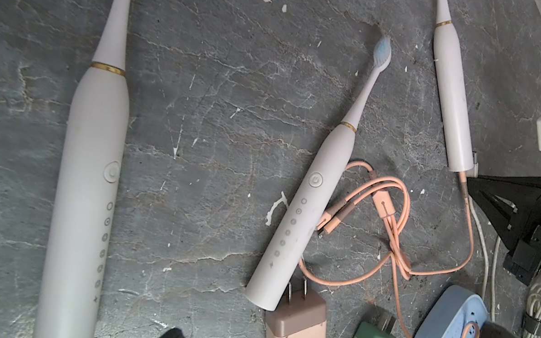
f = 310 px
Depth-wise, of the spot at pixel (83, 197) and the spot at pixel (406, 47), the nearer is the spot at pixel (83, 197).
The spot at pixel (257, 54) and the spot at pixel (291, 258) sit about 13.3 cm from each other.
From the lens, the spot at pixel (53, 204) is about 18.7 cm away.
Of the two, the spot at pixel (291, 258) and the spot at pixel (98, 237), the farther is the spot at pixel (291, 258).
